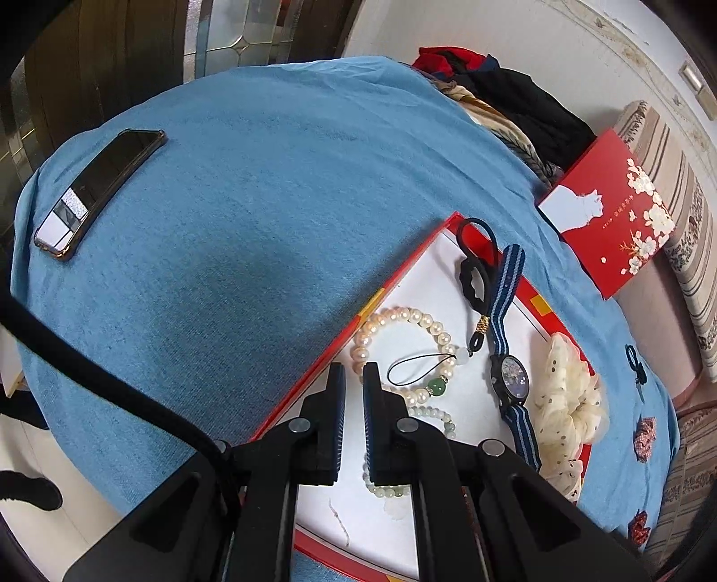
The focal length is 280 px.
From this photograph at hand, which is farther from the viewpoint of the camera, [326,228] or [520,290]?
[520,290]

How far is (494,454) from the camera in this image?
0.064 meters

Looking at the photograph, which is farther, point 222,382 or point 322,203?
point 322,203

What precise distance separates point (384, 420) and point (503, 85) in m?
0.750

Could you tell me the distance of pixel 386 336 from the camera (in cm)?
17.6

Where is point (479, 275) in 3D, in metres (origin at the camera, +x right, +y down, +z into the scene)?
(0.109, -0.022, 0.226)

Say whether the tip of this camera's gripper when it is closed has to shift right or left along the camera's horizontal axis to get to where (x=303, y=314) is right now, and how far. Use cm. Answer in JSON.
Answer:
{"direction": "left", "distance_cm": 3.3}

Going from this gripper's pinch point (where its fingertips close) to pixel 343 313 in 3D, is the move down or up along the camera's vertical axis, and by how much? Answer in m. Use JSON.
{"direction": "up", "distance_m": 0.026}

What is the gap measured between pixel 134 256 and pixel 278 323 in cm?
12.0

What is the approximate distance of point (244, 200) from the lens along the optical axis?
0.636 feet

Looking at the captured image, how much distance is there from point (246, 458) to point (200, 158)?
24.8 centimetres

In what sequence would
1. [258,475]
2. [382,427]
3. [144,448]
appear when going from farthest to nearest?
[144,448] > [382,427] > [258,475]

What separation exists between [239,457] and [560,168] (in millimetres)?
730

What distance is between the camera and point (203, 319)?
147mm

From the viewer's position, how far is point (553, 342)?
20.3 centimetres

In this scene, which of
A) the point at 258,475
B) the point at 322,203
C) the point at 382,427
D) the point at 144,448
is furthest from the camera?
the point at 322,203

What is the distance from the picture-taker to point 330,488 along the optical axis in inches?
4.95

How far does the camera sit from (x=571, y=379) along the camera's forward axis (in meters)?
0.190

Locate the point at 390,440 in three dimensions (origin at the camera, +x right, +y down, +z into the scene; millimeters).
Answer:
(11, 44, 78)

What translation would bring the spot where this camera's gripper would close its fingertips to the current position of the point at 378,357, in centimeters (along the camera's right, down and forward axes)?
(1.4, 0.1, 3.8)

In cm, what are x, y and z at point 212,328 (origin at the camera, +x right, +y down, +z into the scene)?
(-8.5, 1.7, 14.7)

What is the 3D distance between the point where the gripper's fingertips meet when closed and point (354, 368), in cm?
3.0

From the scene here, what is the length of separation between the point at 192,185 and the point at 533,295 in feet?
1.068

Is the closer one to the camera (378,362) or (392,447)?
(392,447)

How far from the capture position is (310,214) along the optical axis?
20.8 cm

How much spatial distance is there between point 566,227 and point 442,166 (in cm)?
26.9

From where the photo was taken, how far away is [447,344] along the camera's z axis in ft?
0.619
